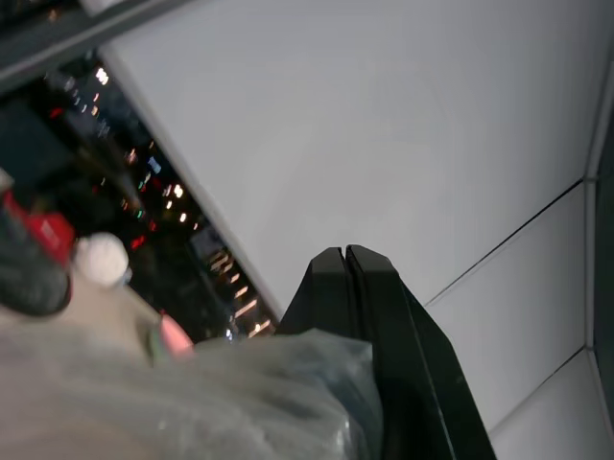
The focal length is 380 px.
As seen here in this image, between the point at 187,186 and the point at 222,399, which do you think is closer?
the point at 222,399

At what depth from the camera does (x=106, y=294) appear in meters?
0.667

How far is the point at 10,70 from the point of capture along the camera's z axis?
654 millimetres

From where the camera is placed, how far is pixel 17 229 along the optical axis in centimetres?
48.1

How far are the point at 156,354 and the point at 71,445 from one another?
679 mm

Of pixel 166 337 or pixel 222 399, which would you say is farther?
pixel 166 337

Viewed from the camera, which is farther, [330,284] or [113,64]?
[113,64]

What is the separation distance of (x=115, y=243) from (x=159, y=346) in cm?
19.6

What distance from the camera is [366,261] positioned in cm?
8.4

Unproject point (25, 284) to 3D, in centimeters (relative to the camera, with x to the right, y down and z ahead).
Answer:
(-32.3, 6.0, 42.3)

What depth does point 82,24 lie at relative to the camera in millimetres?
678

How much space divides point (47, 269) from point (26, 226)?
0.071 m

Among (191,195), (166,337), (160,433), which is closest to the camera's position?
(160,433)

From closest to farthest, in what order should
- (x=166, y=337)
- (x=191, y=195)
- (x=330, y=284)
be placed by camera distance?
1. (x=330, y=284)
2. (x=166, y=337)
3. (x=191, y=195)

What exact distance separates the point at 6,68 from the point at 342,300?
2.771 feet

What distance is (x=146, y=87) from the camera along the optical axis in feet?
2.627

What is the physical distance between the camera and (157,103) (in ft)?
2.686

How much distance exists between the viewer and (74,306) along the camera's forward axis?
0.527m

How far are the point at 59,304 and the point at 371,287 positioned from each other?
51.9 centimetres

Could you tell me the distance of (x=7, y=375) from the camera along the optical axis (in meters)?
0.068

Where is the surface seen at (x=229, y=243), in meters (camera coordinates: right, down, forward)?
(-0.210, 0.032, 0.997)

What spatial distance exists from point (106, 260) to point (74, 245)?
0.057 m

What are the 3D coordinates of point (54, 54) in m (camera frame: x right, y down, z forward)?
(-0.464, -0.324, 0.675)
